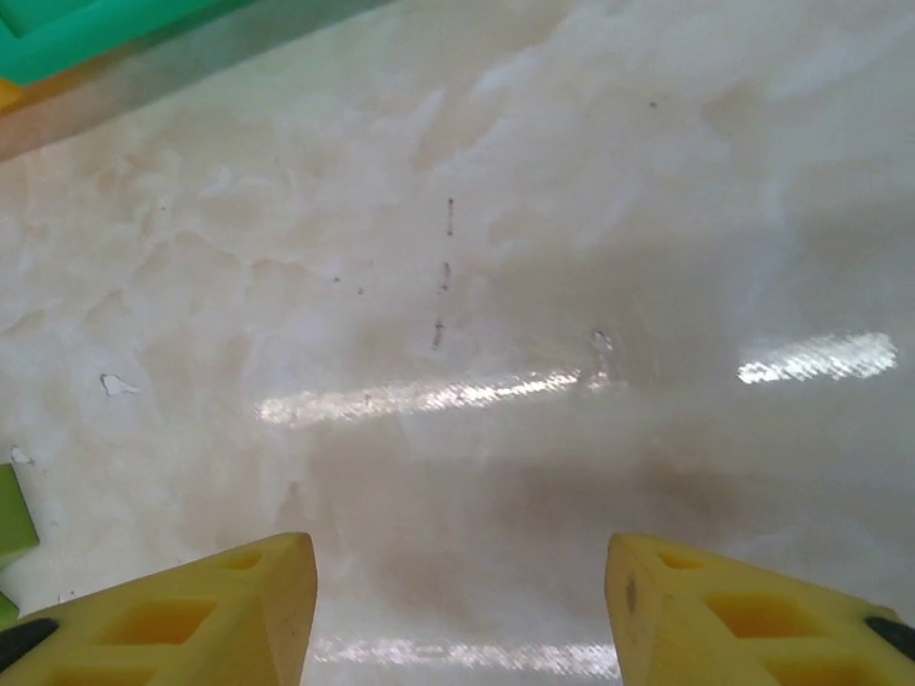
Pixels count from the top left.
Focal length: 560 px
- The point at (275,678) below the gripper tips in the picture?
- Yes.
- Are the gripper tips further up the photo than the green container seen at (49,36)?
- No.
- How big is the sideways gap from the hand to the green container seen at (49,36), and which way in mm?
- Just about 104 millimeters left.
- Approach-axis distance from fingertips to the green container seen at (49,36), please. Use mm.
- Something like 95 millimeters.
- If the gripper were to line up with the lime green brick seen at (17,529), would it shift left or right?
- left
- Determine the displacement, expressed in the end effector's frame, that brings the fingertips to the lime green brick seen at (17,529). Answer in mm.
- You'd move 150 millimeters left, 65 millimeters down and 76 millimeters forward.
